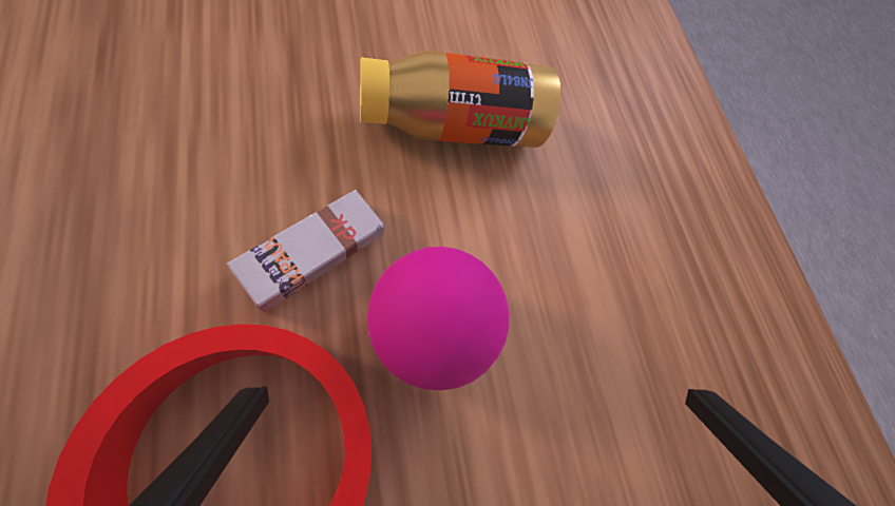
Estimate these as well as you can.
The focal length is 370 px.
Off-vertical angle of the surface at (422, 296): 67°
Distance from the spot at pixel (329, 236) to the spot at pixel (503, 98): 10.8 centimeters
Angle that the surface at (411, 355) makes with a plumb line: 40°
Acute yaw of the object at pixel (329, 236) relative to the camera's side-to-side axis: 40°
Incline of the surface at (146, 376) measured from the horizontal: 0°
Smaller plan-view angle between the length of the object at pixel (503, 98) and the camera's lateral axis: 5°
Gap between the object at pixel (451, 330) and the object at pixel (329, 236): 2.3 centimeters
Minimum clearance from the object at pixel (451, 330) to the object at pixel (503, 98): 6.7 centimeters
